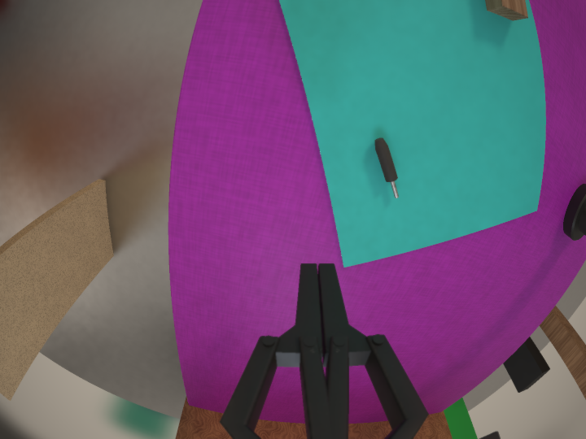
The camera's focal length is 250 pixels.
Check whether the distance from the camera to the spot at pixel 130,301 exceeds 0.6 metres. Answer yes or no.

Yes

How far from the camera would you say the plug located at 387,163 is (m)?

Approximately 0.185 metres

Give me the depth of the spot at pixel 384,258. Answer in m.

Approximately 0.242 metres

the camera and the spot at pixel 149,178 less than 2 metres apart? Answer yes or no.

Yes

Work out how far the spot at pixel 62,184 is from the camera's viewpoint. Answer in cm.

Approximately 105.9 centimetres

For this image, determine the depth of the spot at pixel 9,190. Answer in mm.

Approximately 1055 millimetres

